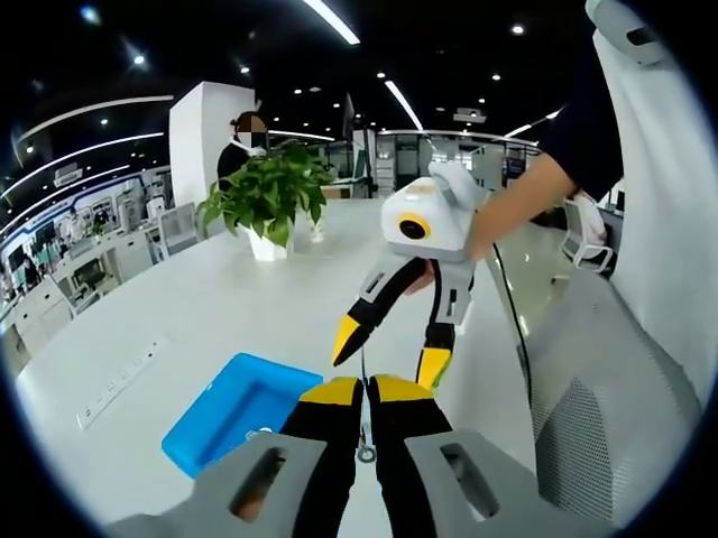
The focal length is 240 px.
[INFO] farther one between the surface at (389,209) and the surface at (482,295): surface at (482,295)
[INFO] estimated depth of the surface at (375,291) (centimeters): 23
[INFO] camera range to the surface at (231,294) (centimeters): 49
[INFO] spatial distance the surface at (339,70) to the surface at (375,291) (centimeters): 397
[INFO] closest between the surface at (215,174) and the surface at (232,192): surface at (232,192)
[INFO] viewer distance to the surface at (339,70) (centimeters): 267
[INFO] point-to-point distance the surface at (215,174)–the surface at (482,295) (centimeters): 328
